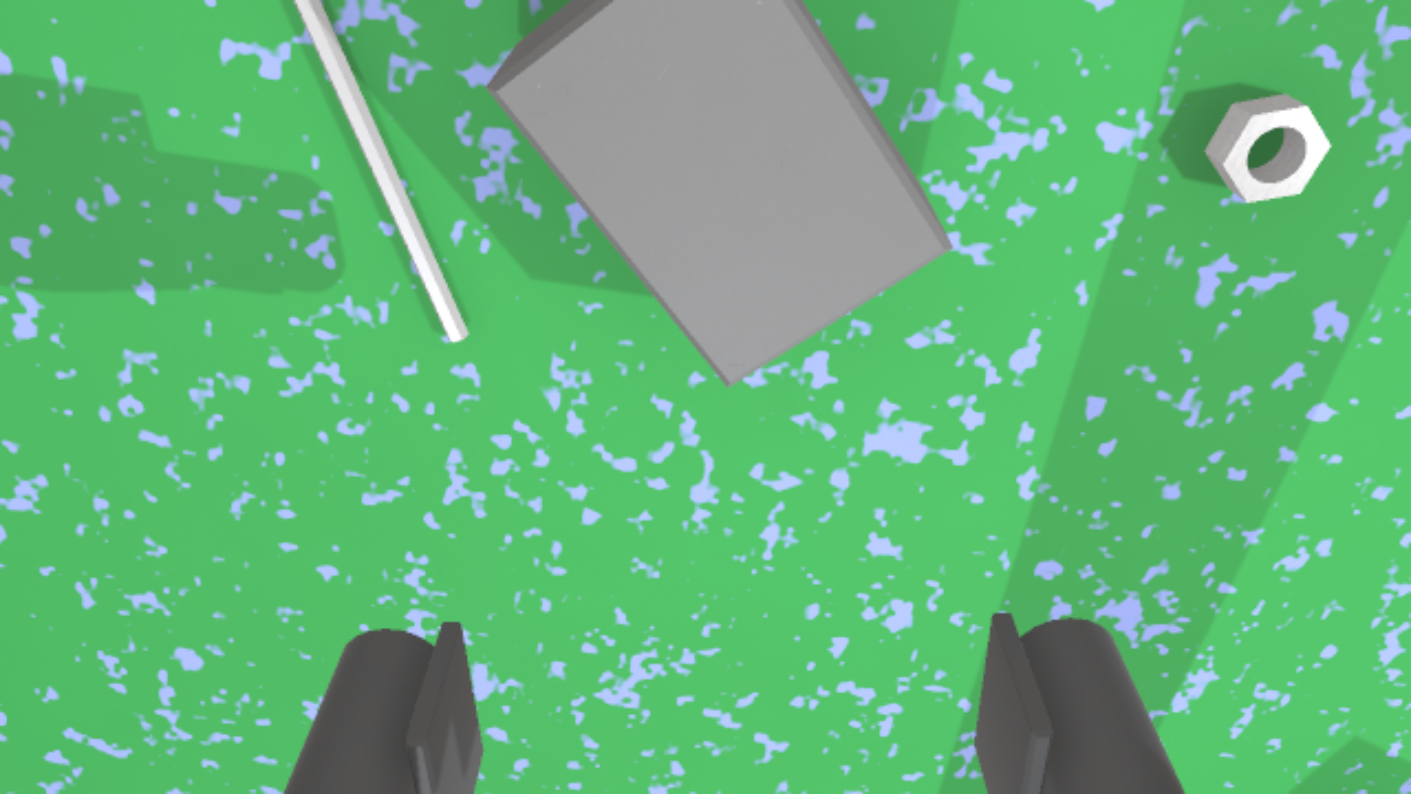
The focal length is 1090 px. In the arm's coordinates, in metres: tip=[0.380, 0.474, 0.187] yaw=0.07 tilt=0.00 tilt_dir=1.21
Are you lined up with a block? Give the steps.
Block: pixel (724, 164)
Where the gripper would land: (719, 330)
Offset right in the image ≈ 0.002 m
Offset up in the image ≈ 0.045 m
Image right, in the arm's axes = (cos(yaw), sin(yaw)) = (cos(0.07), sin(0.07)) = (0.998, 0.070)
Image up, in the arm's axes = (-sin(yaw), cos(yaw)) = (-0.070, 0.998)
Move = offset right * image right + offset up * image up = 0.002 * (0.998, 0.070) + 0.045 * (-0.070, 0.998) = (-0.001, 0.045) m
New position = tip + move = (0.380, 0.474) + (-0.001, 0.045) = (0.379, 0.519) m
Length of the move = sqrt((-0.001)^2 + 0.045^2) = 0.045 m
Lined up (within 0.02 m)? 0.045 >= 0.02, so no
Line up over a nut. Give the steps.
Nut: pixel (1286, 162)
Where the gripper would land: (719, 330)
Offset right in the image ≈ 0.104 m
Offset up in the image ≈ 0.034 m
Image right, in the arm's axes = (cos(yaw), sin(yaw)) = (cos(0.07), sin(0.07)) = (0.998, 0.070)
Image up, in the arm's axes = (-sin(yaw), cos(yaw)) = (-0.070, 0.998)
Move = offset right * image right + offset up * image up = 0.104 * (0.998, 0.070) + 0.034 * (-0.070, 0.998) = (0.101, 0.041) m
New position = tip + move = (0.380, 0.474) + (0.101, 0.041) = (0.481, 0.515) m
Length of the move = sqrt(0.101^2 + 0.041^2) = 0.109 m
Lined up to begin with (within 0.02 m)? 0.109 >= 0.02, so no
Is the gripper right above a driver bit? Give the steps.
Driver bit: pixel (380, 164)
Where the gripper would land: (719, 330)
Offset right in the image ≈ -0.061 m
Offset up in the image ≈ 0.037 m
Image right, in the arm's axes = (cos(yaw), sin(yaw)) = (cos(0.07), sin(0.07)) = (0.998, 0.070)
Image up, in the arm's axes = (-sin(yaw), cos(yaw)) = (-0.070, 0.998)
Move = offset right * image right + offset up * image up = -0.061 * (0.998, 0.070) + 0.037 * (-0.070, 0.998) = (-0.063, 0.033) m
New position = tip + move = (0.380, 0.474) + (-0.063, 0.033) = (0.317, 0.507) m
Length of the move = sqrt((-0.063)^2 + 0.033^2) = 0.071 m
Lined up (within 0.02 m)? 0.071 >= 0.02, so no
